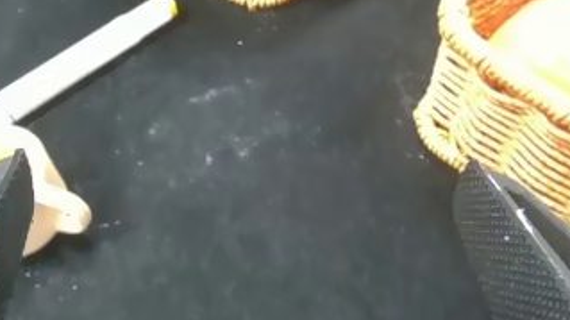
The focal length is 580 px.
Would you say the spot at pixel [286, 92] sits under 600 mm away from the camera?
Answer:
Yes
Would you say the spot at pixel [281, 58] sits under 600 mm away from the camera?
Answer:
Yes
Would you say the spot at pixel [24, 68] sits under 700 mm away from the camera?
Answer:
Yes
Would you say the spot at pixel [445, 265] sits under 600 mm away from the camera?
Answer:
Yes
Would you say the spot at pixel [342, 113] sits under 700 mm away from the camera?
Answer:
Yes
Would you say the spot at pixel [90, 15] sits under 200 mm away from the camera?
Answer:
No
